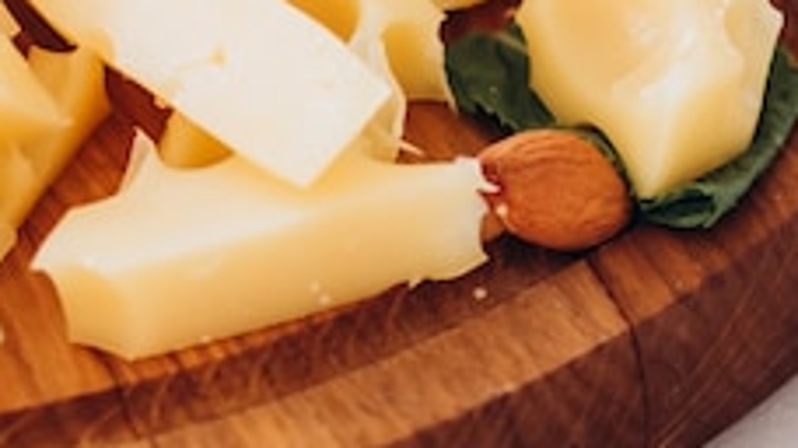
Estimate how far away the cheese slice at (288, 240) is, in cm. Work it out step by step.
Endpoints: (39, 271), (480, 169)
Actual size ≈ 5.1 cm
Apparent size = √((480 - 39)² + (271 - 169)²) = 453 px
Focal length ≈ 4650 px
Distance = focal length × actual size / apparent size = 4650 × 5.1 / 453 = 52.4 cm
